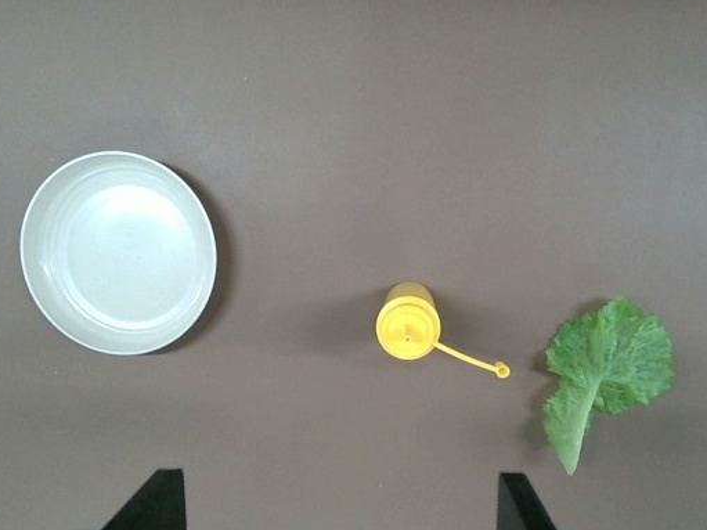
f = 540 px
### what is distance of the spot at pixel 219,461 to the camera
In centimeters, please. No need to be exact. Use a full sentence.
Measured from the camera, the spot at pixel 219,461 is 56 cm away.

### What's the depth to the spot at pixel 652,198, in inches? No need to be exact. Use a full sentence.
Seen from the camera, the spot at pixel 652,198 lies at a depth of 20 in.

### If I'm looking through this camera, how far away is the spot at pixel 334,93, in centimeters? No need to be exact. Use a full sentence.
From the lens, the spot at pixel 334,93 is about 52 cm away.

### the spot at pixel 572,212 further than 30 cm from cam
yes

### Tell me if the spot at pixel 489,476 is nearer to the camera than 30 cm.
no

